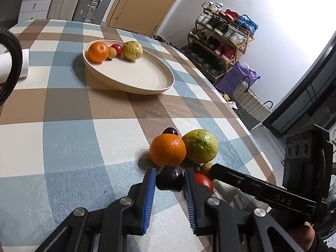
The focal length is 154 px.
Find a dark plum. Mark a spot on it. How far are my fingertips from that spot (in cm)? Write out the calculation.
Where the fingertips would meet: pixel (170, 172), depth ≈ 13.1 cm
Dark plum: pixel (170, 178), depth ≈ 12.0 cm
Forward = object depth - fingertip depth = 12.0 - 13.1 = -1.1 cm
Right of the fingertips ≈ 0.0 cm
Down from the fingertips ≈ 0.3 cm
Straight-line distance = √(forward² + right² + down²) = √((-1.1)² + 0.0² + 0.3²) = 1.1 cm
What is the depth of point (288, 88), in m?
1.41
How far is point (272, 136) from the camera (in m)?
2.41
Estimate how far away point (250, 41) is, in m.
1.58
